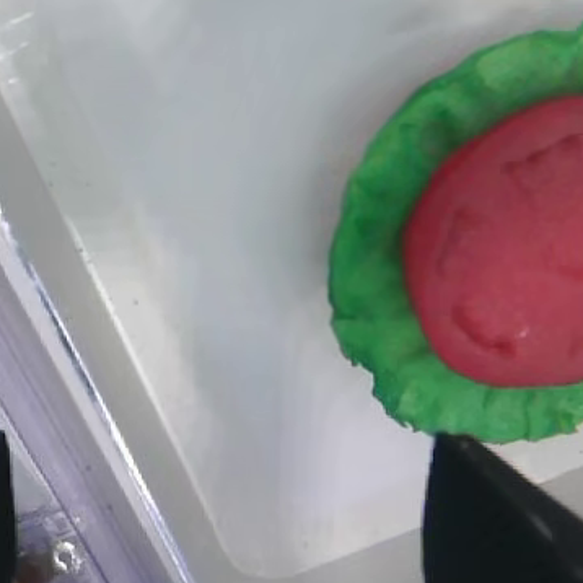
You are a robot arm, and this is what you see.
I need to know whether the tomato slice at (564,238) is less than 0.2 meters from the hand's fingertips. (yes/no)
Yes.
